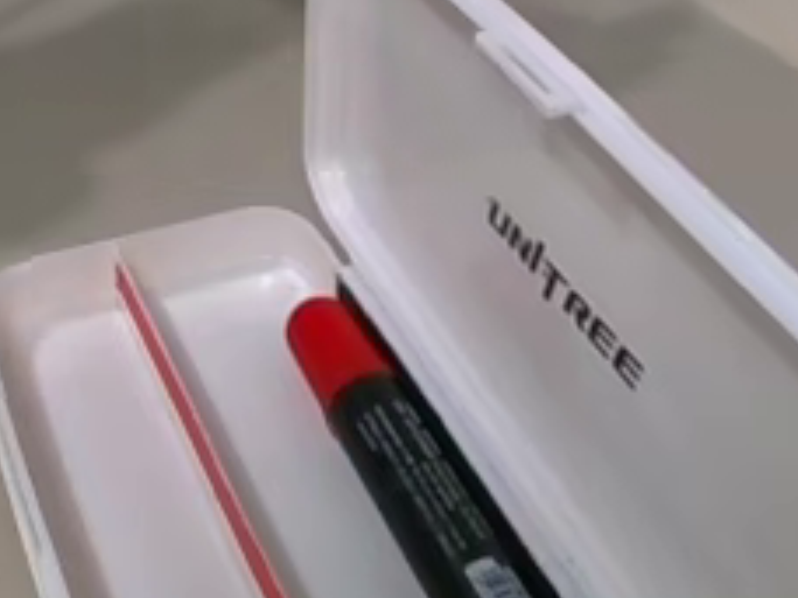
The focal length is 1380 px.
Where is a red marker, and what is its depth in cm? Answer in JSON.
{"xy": [456, 540], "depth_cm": 25.2}
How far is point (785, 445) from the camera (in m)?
0.199
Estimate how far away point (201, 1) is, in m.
0.477
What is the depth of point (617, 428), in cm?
24.6
